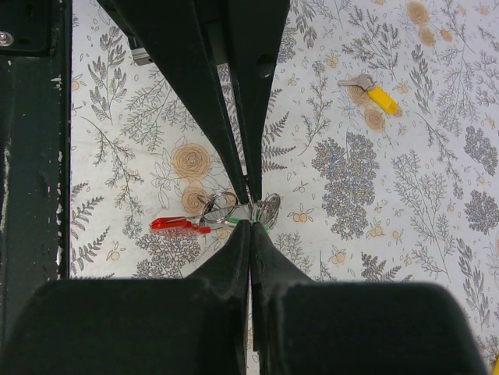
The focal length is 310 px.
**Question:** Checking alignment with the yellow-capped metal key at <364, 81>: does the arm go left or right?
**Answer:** right

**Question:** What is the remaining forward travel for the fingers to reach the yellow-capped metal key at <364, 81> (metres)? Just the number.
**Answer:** 0.277

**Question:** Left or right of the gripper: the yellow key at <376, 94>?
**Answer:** right

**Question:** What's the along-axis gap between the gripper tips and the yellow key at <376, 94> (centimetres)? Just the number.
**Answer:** 26.4

